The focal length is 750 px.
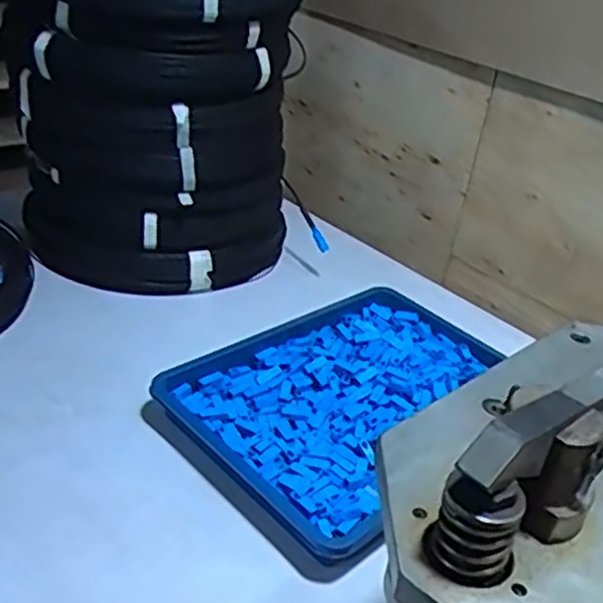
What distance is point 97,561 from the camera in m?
0.527

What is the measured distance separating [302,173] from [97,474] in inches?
29.50

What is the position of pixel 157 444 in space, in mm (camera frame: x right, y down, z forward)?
(-121, 120, 625)

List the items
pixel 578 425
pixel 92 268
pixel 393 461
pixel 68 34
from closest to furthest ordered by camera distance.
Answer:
pixel 578 425, pixel 393 461, pixel 68 34, pixel 92 268

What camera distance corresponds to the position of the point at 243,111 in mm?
762

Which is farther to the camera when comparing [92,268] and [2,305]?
[92,268]

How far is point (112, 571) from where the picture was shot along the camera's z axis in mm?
525

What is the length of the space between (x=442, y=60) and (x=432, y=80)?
0.030 metres

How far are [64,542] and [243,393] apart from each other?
0.206m

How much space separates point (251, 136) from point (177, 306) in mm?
198

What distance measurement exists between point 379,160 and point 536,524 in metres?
0.839

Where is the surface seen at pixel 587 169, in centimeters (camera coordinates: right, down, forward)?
(33.3, -15.4, 86.4)

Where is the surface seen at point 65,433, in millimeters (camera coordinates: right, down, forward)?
(-194, 109, 617)

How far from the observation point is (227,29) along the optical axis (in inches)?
27.58

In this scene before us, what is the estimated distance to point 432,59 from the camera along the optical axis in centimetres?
94.9

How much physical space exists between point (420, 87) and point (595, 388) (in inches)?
29.21

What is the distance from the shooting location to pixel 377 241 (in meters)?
1.139

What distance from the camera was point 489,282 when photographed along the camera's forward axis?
1016 mm

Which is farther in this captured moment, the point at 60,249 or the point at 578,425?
the point at 60,249

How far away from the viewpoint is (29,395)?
0.656 meters

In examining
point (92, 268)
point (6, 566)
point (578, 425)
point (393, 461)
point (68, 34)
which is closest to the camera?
point (578, 425)

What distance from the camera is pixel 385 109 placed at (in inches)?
41.24

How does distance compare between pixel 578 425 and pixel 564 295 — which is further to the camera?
pixel 564 295
